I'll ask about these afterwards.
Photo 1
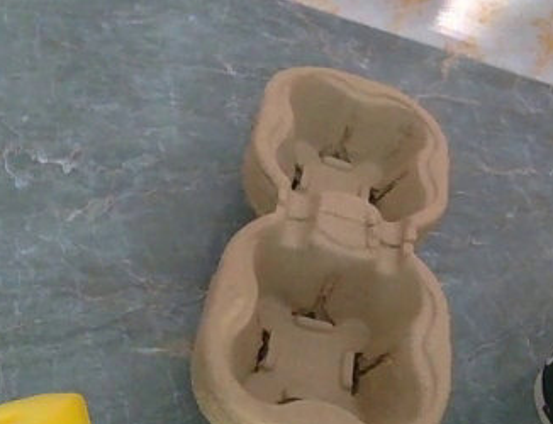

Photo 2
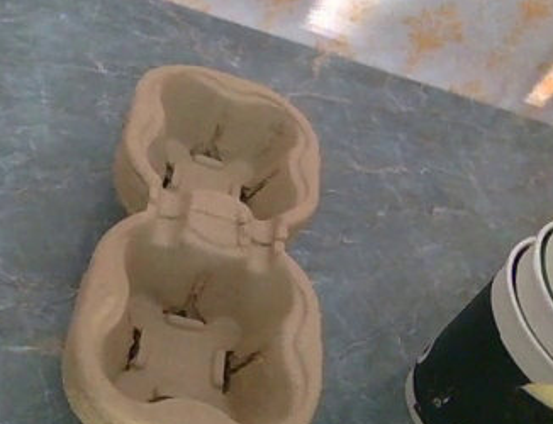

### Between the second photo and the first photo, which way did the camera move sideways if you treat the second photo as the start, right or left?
left

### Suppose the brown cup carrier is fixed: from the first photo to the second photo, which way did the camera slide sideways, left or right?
right

